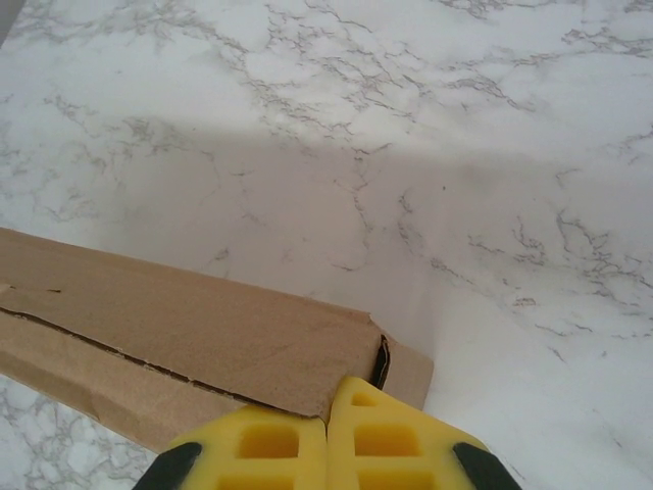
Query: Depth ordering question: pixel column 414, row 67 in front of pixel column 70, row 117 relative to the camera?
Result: Yes
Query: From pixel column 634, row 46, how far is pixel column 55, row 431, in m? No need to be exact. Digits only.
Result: 0.53
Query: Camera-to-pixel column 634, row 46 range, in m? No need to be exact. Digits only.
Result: 0.27
